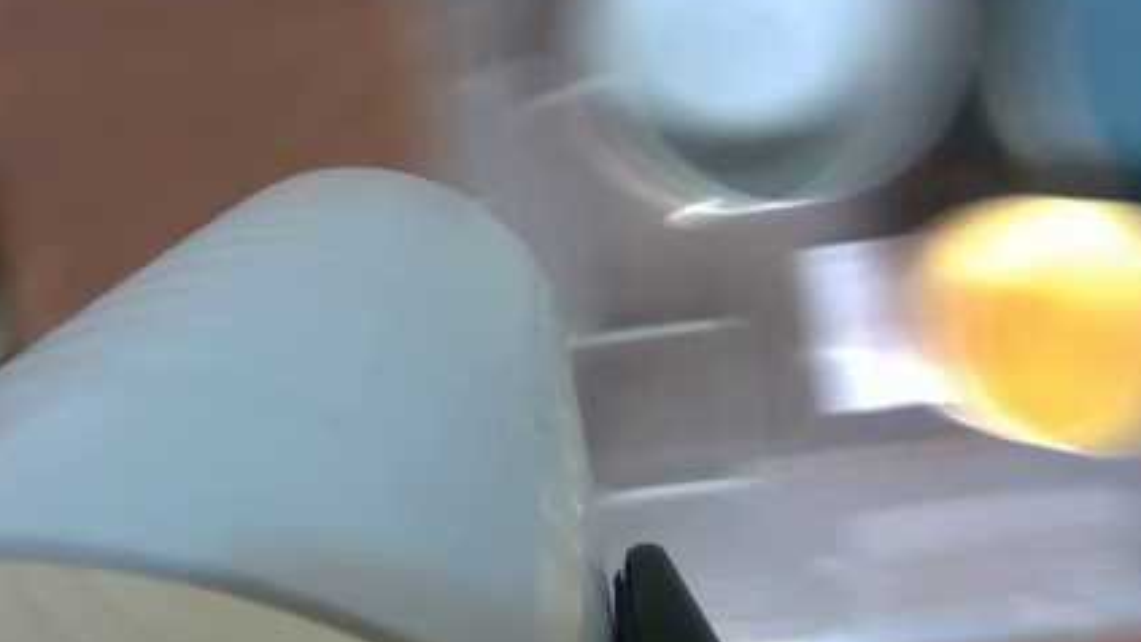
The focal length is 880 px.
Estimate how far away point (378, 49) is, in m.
0.374
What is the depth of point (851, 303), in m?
0.370
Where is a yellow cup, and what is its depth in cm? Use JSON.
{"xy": [1077, 327], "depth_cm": 25.8}
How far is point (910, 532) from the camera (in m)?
0.375
